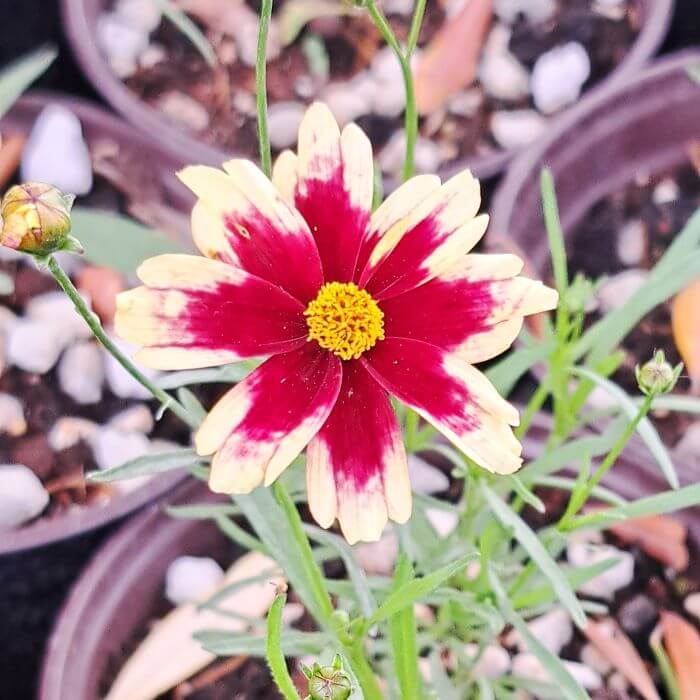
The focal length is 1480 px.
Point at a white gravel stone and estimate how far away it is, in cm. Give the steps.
Pixel: (58, 152)
Opposite edges: (46, 106), (69, 192)
Apparent span = sqrt((69 - 46)^2 + (192 - 106)^2) = 89 px
Physical span: about 1.7 cm
Distance from the camera = focal length * physical span / apparent span = 1480 * 1.7 / 89 = 28.3 cm
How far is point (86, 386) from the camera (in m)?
0.277
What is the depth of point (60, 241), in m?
0.152
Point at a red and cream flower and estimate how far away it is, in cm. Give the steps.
Pixel: (335, 322)
Opposite edges: (182, 178), (509, 472)
Apparent span = sqrt((509 - 182)^2 + (472 - 178)^2) = 440 px
Physical span: about 5.0 cm
Distance from the camera = focal length * physical span / apparent span = 1480 * 5.0 / 440 = 16.8 cm
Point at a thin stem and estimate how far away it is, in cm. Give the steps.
Pixel: (114, 348)
Opposite edges: (48, 260), (190, 426)
Apparent span = sqrt((190 - 48)^2 + (426 - 260)^2) = 218 px
Physical span: about 2.3 cm
Distance from the camera = focal length * physical span / apparent span = 1480 * 2.3 / 218 = 15.6 cm
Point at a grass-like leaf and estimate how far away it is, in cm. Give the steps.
Pixel: (537, 554)
Opposite edges: (482, 483), (585, 623)
Apparent span = sqrt((585 - 482)^2 + (623 - 483)^2) = 174 px
Physical span: about 2.2 cm
Distance from the camera = focal length * physical span / apparent span = 1480 * 2.2 / 174 = 18.7 cm
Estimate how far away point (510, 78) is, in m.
0.325
